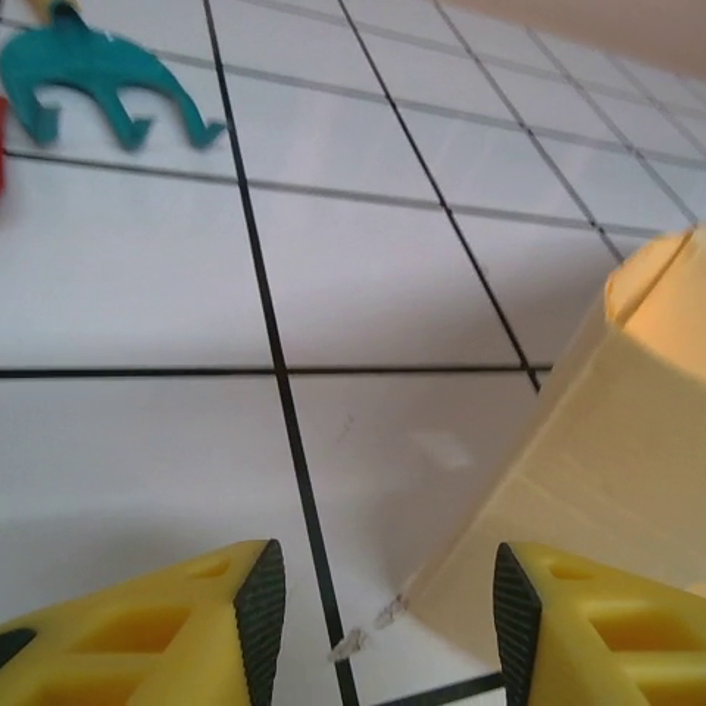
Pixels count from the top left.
> How far sideways must you move the gripper to be aligned with the paper box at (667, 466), in centimeters? No need to be exact. Digits only. Positive means right.
4
> To aim at the paper box, must I shift up or down in what my camera sees?
up
